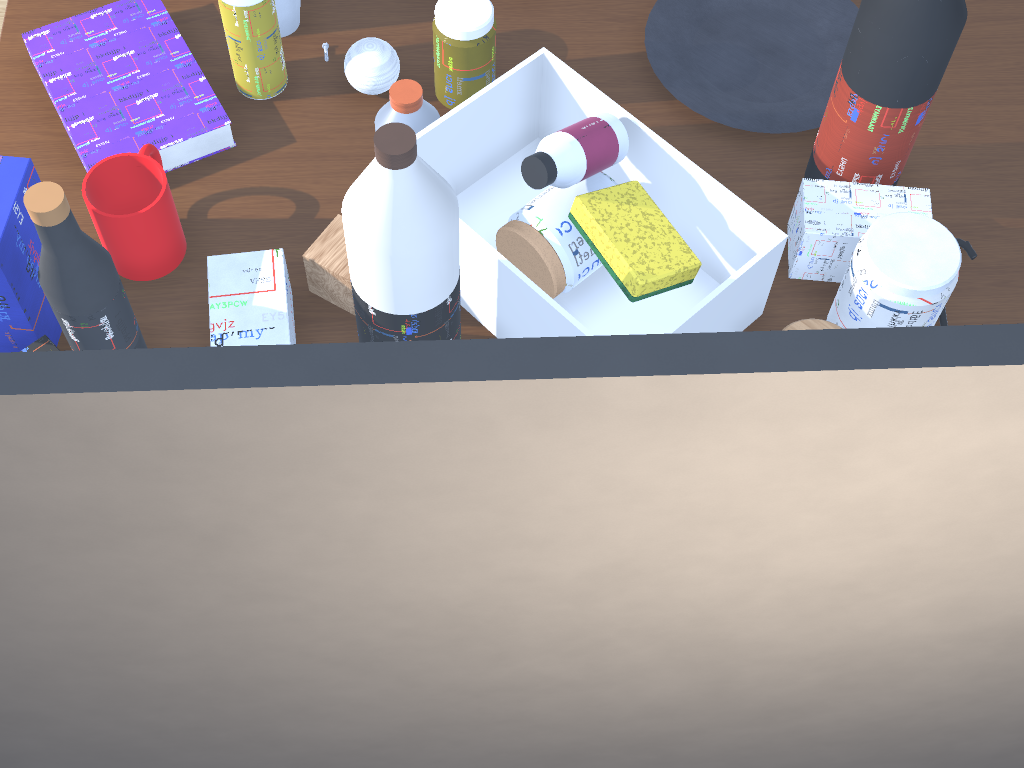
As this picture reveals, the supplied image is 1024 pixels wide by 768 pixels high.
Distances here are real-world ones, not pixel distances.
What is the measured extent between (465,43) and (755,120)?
306 millimetres

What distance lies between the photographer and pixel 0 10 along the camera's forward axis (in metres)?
2.37

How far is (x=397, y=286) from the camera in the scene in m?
1.00

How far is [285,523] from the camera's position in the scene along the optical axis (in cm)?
63.4

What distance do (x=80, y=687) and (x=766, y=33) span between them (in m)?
0.98

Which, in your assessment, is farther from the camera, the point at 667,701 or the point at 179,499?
the point at 667,701

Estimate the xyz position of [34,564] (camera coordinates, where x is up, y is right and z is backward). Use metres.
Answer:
(-0.090, -0.239, -0.660)

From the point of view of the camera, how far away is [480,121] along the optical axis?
4.045 ft

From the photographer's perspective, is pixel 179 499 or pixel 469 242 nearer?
pixel 179 499

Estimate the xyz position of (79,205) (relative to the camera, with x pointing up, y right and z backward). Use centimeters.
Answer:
(17.3, -41.9, -127.9)

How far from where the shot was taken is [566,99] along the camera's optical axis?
125.3cm

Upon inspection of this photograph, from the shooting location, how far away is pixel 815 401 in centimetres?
55.7

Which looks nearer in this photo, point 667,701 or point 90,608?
point 90,608

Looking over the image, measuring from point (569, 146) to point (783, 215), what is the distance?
0.27 m

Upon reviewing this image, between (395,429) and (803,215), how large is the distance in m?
0.74

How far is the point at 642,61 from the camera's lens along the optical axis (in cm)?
139.5

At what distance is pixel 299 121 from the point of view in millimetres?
1341
